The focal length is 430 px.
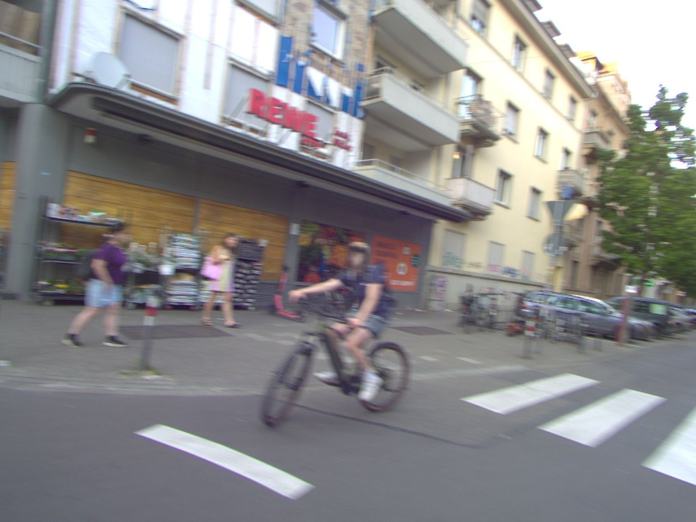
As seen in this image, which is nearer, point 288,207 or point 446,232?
point 288,207

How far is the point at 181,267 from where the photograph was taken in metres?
9.01

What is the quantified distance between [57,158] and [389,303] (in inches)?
291

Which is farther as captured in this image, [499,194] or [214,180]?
[499,194]

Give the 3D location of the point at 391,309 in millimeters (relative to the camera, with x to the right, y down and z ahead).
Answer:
(442, 477, 4322)

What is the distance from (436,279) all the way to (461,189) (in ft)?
11.7

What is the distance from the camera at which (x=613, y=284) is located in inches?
1444

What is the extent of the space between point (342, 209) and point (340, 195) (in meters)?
0.42

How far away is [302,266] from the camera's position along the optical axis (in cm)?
1254

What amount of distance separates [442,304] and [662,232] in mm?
12580

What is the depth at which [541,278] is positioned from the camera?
83.4 ft

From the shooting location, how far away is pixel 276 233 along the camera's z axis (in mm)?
11812

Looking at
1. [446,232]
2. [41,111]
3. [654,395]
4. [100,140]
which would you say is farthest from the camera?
[446,232]

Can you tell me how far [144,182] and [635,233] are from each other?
22.6 meters

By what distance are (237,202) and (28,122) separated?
4.33 metres

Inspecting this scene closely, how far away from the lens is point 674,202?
21.9m

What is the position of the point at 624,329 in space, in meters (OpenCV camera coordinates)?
(9.41, 2.25, 14.41)

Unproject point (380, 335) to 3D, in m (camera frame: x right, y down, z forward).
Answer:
(0.33, 0.72, 4.30)

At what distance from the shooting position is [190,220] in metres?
10.1

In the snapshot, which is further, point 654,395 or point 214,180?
point 214,180

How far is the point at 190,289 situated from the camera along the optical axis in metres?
9.14

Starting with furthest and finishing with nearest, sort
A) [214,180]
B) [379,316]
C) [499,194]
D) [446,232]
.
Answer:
[499,194], [446,232], [214,180], [379,316]

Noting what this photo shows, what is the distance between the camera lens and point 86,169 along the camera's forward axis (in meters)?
8.52
